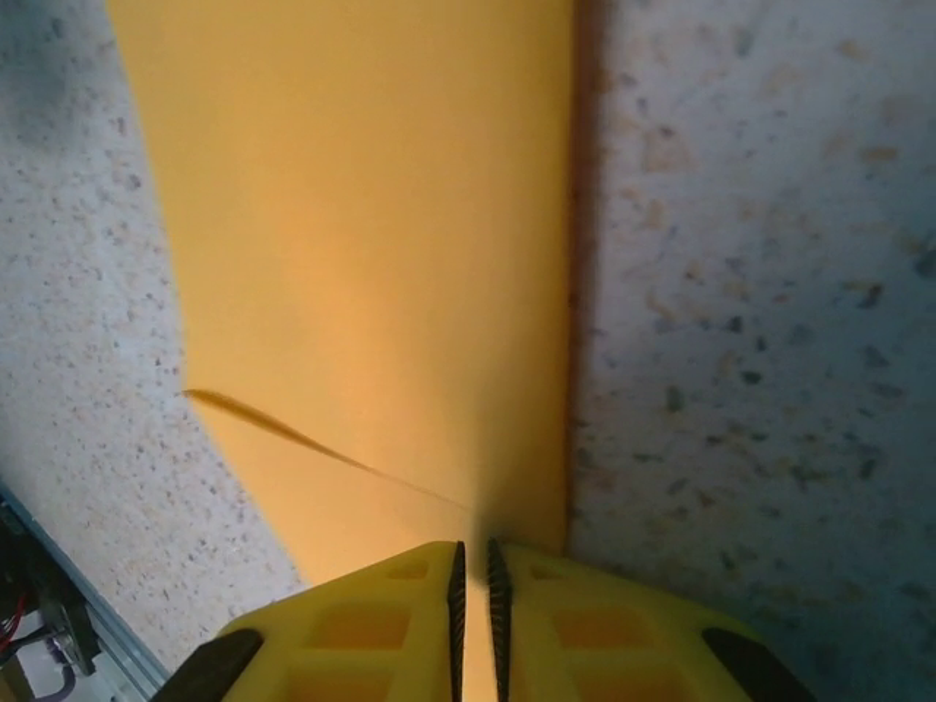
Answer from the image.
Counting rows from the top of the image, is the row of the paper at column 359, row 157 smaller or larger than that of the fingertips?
smaller
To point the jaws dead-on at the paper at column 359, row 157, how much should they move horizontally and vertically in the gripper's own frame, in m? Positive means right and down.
-0.017, -0.062
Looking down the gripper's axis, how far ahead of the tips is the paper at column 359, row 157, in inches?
0.7
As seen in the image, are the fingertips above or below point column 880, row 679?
above
